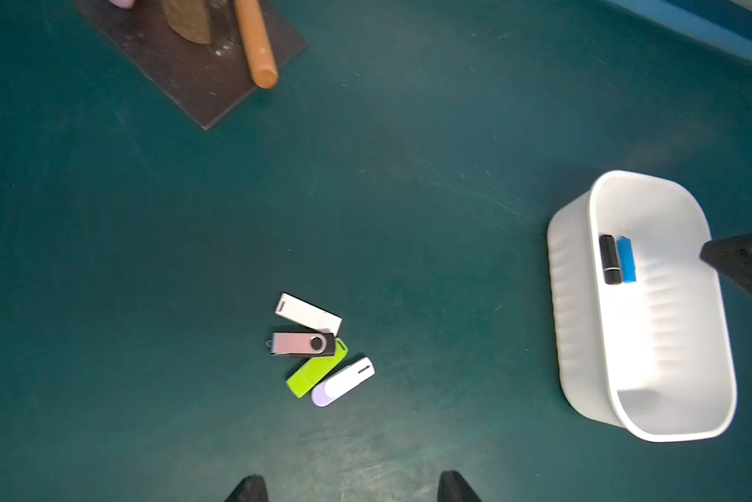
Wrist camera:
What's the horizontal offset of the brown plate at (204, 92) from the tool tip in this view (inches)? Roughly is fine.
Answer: Should be 5 in left.
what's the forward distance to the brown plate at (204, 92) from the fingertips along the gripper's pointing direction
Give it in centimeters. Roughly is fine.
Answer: Something like 26 cm.
